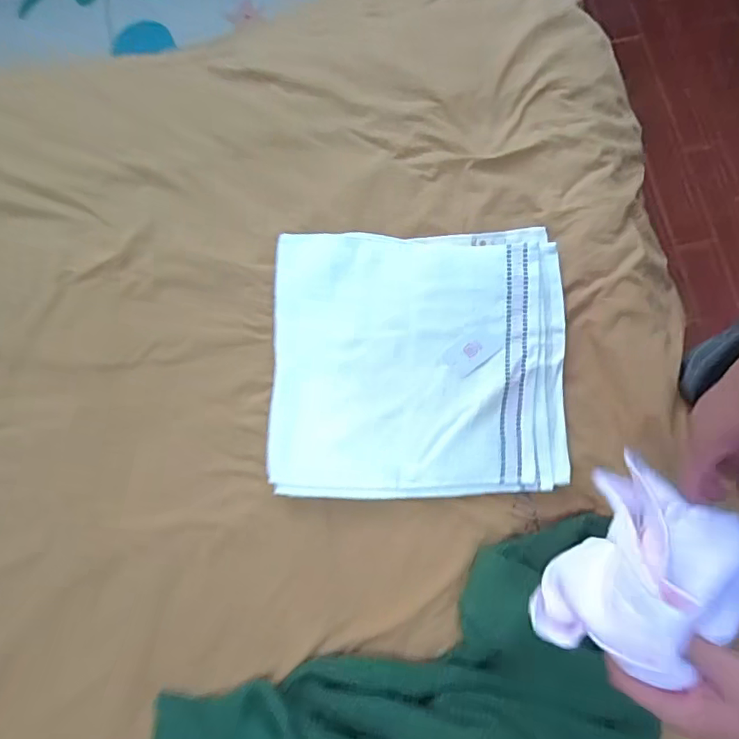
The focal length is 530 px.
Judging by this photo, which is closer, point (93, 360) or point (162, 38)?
point (93, 360)

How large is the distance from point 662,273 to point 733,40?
1012 millimetres

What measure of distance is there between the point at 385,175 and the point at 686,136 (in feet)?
3.317

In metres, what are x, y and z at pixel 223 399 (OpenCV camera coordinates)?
(-0.185, 0.039, 0.662)

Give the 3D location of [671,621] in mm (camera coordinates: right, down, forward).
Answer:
(220, 184, 378)

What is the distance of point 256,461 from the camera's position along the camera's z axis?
2.145 feet

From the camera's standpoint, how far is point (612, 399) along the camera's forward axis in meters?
0.660

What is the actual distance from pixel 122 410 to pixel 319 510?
268mm

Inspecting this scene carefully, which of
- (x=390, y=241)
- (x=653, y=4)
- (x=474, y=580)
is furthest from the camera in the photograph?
(x=653, y=4)

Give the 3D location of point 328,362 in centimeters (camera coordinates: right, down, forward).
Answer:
(-5.1, -0.8, 65.2)

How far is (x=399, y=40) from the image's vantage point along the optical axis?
76.8 cm

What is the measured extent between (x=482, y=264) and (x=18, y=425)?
611mm

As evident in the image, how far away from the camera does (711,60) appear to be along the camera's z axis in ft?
4.332

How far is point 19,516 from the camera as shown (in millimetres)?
614

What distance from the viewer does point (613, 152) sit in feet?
2.419

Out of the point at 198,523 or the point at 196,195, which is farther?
the point at 196,195

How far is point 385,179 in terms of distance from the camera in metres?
0.729

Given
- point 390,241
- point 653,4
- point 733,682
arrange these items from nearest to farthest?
point 733,682, point 390,241, point 653,4

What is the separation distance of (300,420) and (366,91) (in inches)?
18.66

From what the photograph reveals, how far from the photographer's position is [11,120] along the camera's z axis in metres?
0.730

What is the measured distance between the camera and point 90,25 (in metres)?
1.413

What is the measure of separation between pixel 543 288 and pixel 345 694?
542mm

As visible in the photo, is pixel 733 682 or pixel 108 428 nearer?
pixel 733 682
